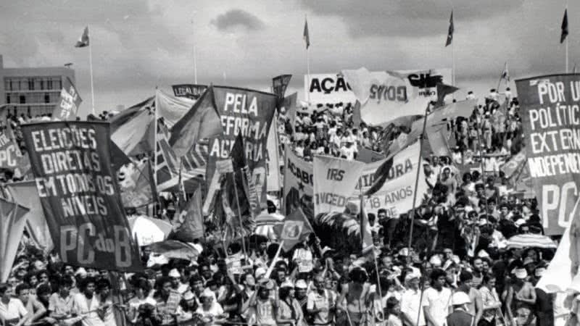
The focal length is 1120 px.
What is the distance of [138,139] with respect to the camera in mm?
24891

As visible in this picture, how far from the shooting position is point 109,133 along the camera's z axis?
43.8ft

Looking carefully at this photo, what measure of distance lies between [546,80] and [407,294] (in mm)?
3374

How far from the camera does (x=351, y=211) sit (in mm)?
20469

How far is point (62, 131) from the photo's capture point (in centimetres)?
1342

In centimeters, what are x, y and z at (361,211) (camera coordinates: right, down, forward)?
(101, 69, 1584)

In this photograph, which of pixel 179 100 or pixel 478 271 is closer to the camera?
pixel 478 271

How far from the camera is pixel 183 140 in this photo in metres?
20.6

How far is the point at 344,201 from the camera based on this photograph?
65.0ft

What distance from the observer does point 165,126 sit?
2653 centimetres

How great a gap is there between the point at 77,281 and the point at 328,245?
5150 mm

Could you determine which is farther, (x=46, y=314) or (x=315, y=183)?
(x=315, y=183)

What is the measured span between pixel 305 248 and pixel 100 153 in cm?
644

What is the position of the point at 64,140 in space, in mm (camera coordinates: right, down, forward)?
(-2699, -273, 13438)

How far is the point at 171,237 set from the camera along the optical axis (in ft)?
61.2

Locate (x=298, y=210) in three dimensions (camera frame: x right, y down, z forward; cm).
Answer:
(14, 79, 1861)

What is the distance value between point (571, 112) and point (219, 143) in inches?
268

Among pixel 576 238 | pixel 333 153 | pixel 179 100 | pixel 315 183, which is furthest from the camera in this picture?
pixel 333 153

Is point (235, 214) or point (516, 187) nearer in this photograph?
point (235, 214)

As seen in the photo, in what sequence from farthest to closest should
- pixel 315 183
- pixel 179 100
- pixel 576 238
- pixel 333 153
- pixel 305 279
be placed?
pixel 333 153
pixel 179 100
pixel 315 183
pixel 305 279
pixel 576 238

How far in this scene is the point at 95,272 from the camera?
17688 millimetres

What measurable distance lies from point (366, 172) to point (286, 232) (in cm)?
339

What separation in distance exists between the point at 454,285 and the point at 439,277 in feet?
3.05
